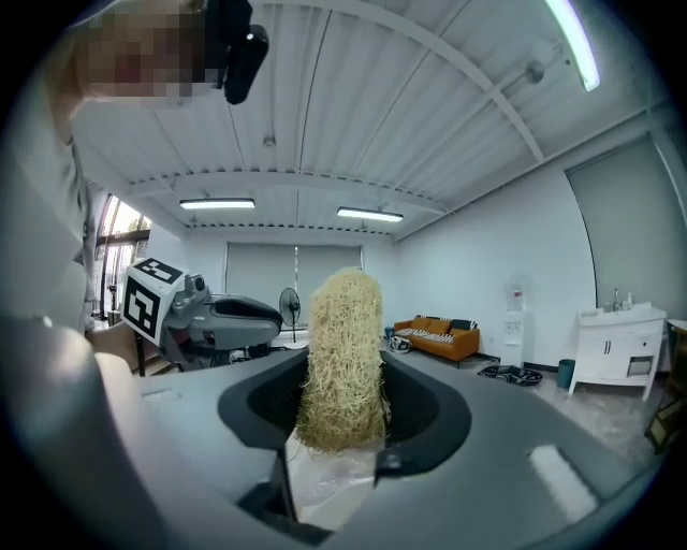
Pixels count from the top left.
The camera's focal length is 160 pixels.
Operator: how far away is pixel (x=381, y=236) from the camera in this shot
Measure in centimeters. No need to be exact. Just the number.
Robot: 435
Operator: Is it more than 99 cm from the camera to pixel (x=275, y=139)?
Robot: yes
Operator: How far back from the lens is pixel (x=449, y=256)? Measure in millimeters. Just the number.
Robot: 2819
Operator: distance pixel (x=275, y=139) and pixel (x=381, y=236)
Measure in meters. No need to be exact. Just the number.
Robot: 3.51
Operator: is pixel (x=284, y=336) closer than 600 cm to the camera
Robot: yes
